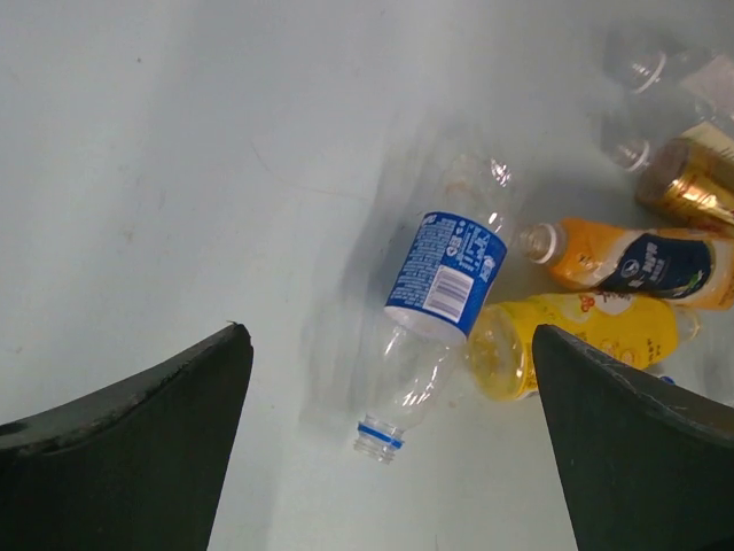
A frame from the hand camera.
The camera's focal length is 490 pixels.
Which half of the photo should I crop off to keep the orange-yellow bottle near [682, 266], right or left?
left
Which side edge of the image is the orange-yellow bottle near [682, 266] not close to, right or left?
left
